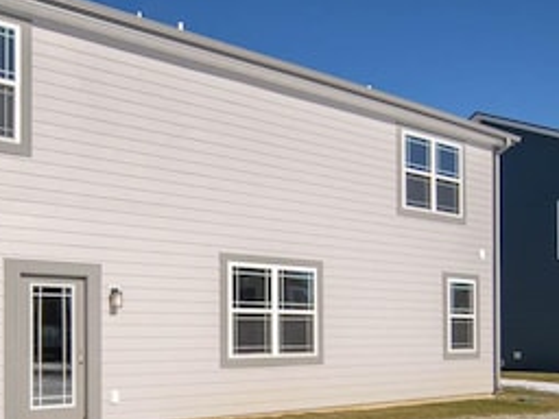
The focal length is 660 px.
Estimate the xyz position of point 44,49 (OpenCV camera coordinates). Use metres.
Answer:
(-3.19, -2.15, 9.58)

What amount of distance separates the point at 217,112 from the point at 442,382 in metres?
7.20

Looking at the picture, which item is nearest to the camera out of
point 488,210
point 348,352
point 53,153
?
point 53,153

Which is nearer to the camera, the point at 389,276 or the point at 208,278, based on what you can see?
the point at 208,278

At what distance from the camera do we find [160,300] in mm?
9983

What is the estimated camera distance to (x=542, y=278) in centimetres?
2172

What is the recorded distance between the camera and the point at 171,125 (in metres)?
10.5

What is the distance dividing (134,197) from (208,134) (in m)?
1.69

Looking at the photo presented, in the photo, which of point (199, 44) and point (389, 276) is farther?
point (389, 276)

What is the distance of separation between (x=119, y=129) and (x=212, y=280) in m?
2.67

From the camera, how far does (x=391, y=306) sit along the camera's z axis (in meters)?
12.8

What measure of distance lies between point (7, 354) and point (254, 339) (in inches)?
155

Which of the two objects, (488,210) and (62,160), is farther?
(488,210)

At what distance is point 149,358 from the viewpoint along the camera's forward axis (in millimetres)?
9722

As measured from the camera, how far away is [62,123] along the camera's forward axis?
9.54 m

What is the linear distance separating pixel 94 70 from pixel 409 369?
7.94 metres

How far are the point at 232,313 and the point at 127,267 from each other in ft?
6.43

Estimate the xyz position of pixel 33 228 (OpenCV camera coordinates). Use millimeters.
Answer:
(-3259, 280, 9045)

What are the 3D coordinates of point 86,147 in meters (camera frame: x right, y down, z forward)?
(-2.71, -0.84, 9.69)

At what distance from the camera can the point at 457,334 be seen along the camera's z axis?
13987 millimetres

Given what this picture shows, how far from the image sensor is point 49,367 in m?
8.97

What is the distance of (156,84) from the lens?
34.4ft

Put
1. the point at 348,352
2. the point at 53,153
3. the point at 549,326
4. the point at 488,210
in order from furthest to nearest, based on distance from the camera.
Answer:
the point at 549,326
the point at 488,210
the point at 348,352
the point at 53,153
